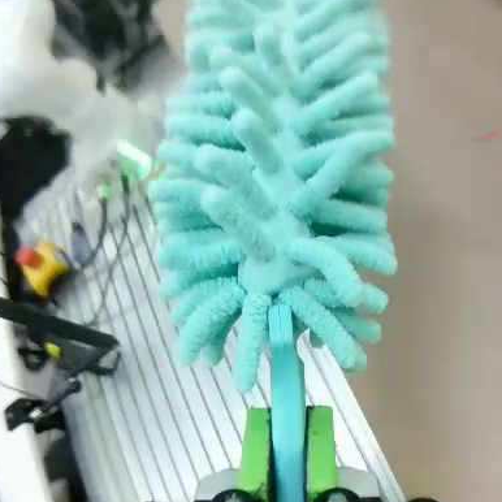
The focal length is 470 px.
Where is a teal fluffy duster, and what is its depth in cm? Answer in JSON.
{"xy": [271, 195], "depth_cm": 11.9}
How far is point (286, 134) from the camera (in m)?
0.121
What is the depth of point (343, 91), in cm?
11.9
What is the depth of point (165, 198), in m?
0.128
